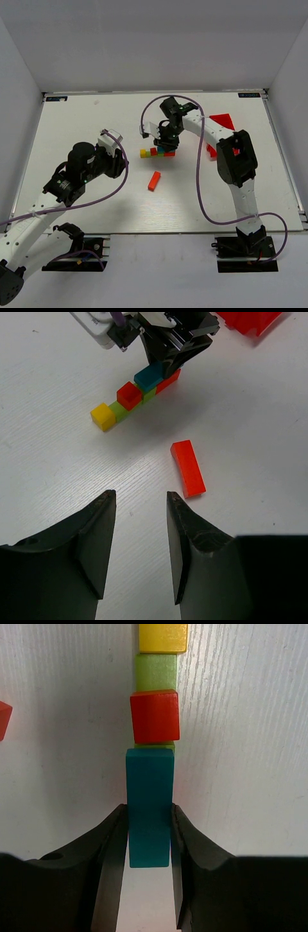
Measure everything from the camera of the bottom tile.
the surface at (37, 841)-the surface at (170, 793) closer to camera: the surface at (170, 793)
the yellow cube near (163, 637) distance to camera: 0.13 meters
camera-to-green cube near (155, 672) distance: 0.15 meters
